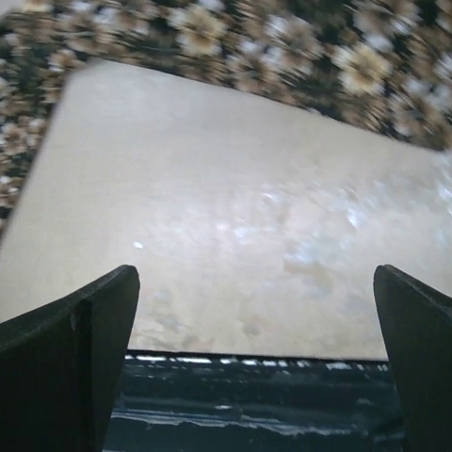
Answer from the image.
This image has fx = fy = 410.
**Right or left: which way to slide the gripper toward the fabric at <409, 68>?**
right

**If the end effector travels 30 cm straight along where it's pointed, does it stop short of the fabric at <409, 68>? Write 1 for yes and 0 for no.**
0

